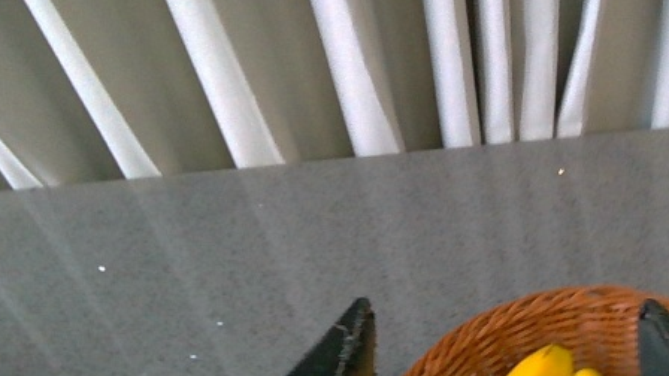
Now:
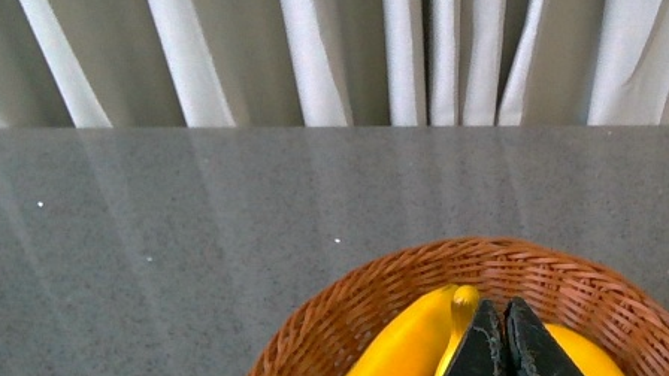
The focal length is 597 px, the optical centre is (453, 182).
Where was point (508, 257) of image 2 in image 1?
[607, 308]
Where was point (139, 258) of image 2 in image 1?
[209, 323]
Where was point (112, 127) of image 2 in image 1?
[161, 175]
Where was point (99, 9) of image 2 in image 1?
[136, 59]
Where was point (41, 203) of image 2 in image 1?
[102, 267]
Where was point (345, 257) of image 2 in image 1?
[421, 305]
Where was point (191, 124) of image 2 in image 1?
[241, 166]
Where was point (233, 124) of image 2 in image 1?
[282, 161]
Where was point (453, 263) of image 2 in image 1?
[548, 318]
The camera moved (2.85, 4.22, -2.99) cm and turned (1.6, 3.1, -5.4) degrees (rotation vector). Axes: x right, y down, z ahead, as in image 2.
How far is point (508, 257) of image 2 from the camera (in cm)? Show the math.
In image 1: (607, 308)
Lens distortion: small
With the camera's turn undone = (607, 308) rotated by (-1.6, -3.1, 5.4) degrees = (561, 336)
Parallax in y = 336 − 257 = 79 px
Pixels from centre = 336 − 182 = 154 px
Depth = (focal length × move down − pixels from centre × move ahead) ÷ parallax = (597 × 4.22 − 154 × (-2.99)) ÷ 79 = (2519.34 − (-460.46)) ÷ 79 = 2979.8 ÷ 79 = 37.7 cm
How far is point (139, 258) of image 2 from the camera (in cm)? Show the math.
In image 1: (209, 323)
Lens distortion: small
With the camera's turn undone = (209, 323) rotated by (-1.6, -3.1, 5.4) degrees = (155, 318)
Parallax in y = 318 − 258 = 60 px
Pixels from centre = 318 − 182 = 136 px
Depth = (focal length × move down − pixels from centre × move ahead) ÷ parallax = (597 × 4.22 − 136 × (-2.99)) ÷ 60 = (2519.34 − (-406.64)) ÷ 60 = 2925.98 ÷ 60 = 48.8 cm
